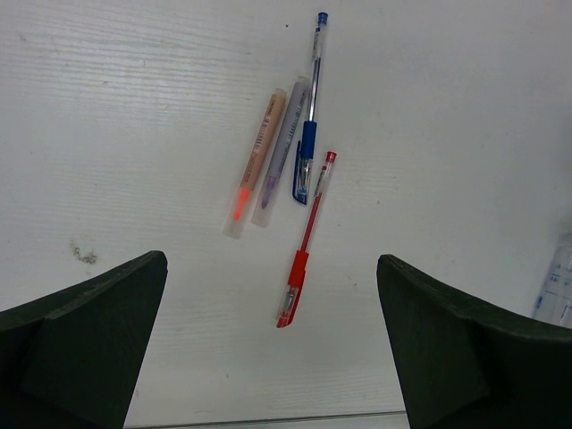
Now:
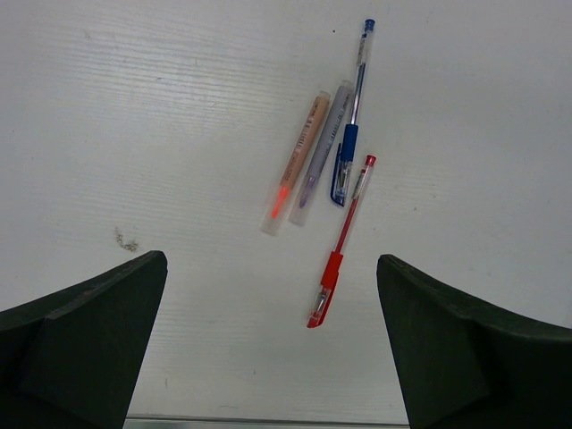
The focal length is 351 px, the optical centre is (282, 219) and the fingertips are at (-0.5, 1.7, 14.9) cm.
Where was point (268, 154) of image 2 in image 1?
[226, 156]
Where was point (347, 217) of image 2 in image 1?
[310, 215]
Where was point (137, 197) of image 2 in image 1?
[91, 207]
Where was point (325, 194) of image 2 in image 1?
[287, 193]
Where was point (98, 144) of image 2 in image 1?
[45, 154]
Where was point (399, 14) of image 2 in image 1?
[352, 6]
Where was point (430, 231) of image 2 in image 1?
[394, 223]
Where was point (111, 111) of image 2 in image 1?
[56, 119]
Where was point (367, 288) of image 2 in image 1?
[334, 284]
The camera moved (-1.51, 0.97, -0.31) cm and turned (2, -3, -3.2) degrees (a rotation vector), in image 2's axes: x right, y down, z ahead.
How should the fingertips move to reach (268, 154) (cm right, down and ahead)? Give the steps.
Same point in image 1: (226, 156)
Lens distortion: small
Corrected for the turn = (226, 156) rotated by (-2, 3, 3.2) degrees = (248, 166)
Disparity in x = 248 - 268 = -20 px
Pixels from centre = 248 - 282 = -34 px
Depth = (focal length · move right - pixels from centre · move ahead) / disparity = (351 · (-1.51) - (-34) · (-0.31)) / (-20) = (-530.01 - 10.54) / (-20) = -540.55 / (-20) = 27.0 cm
Right of the camera = (x - centre x) · depth / focal length = (268 - 282) · 27.0 / 351 = -1.1 cm
Down from the camera = (y - centre y) · depth / focal length = (154 - 219) · 27.0 / 351 = -5.0 cm
From the fingertips = (right, down, depth) - fingertips = (-1.1, -5.0, 27.0) - (-0.5, 1.7, 14.9) = (-0.6, -6.7, 12.1) cm
Between the fingers? no
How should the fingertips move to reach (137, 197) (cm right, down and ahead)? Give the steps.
Same point in image 1: (91, 207)
Lens distortion: small
Corrected for the turn = (91, 207) rotated by (-2, 3, 3.2) degrees = (115, 210)
Disparity in x = 115 - 137 = -22 px
Pixels from centre = 115 - 282 = -167 px
Depth = (focal length · move right - pixels from centre · move ahead) / disparity = (351 · (-1.51) - (-167) · (-0.31)) / (-22) = (-530.01 - 51.77) / (-22) = -581.78 / (-22) = 26.4 cm
Right of the camera ≈ -11.1 cm
Down from the camera ≈ -1.7 cm
From the fingertips = (right, down, depth) - fingertips = (-11.1, -1.7, 26.4) - (-0.5, 1.7, 14.9) = (-10.6, -3.4, 11.5) cm
Between the fingers? no
